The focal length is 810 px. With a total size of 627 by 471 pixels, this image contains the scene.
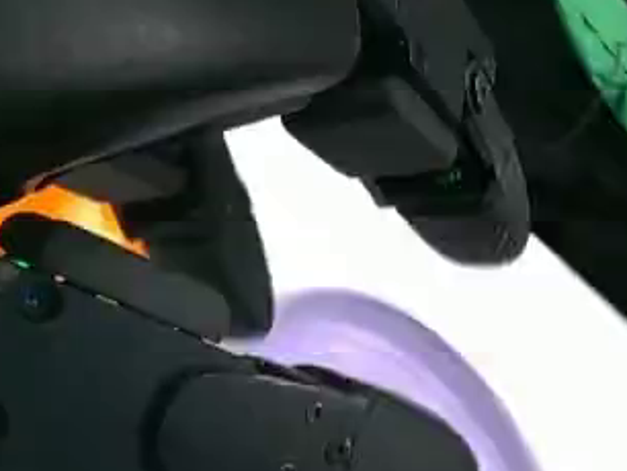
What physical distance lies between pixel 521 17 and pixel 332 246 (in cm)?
42.7

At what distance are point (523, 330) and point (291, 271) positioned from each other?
0.700ft

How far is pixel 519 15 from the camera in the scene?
0.770 metres

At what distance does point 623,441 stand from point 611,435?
0.056 ft

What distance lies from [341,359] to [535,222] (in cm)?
55.8

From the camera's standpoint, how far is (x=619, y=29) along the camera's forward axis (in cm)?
82.9

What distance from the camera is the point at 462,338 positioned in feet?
1.599

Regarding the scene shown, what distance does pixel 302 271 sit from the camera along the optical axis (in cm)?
42.0

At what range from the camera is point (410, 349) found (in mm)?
405

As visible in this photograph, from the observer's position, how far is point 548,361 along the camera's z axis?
0.549 meters

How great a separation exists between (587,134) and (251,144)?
1.567 ft

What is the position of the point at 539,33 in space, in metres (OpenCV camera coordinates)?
(0.217, -0.193, 0.772)

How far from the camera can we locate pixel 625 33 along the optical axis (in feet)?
2.763

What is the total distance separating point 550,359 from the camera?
55.3 centimetres

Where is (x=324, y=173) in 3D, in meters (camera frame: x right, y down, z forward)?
(0.007, -0.037, 0.492)

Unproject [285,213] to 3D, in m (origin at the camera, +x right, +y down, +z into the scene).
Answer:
(-0.014, -0.011, 0.439)

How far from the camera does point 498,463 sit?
40.5 cm
